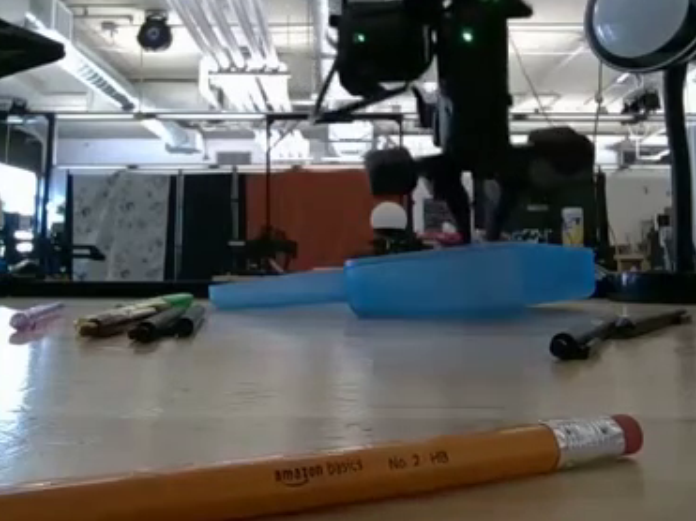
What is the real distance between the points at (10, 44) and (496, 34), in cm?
34.5
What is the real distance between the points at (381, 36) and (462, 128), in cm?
9.6
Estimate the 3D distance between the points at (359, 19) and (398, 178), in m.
0.132
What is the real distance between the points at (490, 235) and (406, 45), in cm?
18.2
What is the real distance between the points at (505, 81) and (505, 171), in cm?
7.9
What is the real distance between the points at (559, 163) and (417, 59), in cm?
14.3
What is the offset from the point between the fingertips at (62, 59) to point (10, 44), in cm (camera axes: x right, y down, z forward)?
-2.4, -0.4, -2.5
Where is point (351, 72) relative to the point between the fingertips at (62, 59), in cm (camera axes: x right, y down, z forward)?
20.9, -0.2, 5.6
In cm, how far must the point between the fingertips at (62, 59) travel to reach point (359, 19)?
22.6
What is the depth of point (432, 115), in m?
0.548
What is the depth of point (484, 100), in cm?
47.6
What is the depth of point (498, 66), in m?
0.471
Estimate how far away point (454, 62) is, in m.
0.471
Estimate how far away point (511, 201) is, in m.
0.514
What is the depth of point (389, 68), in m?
0.488
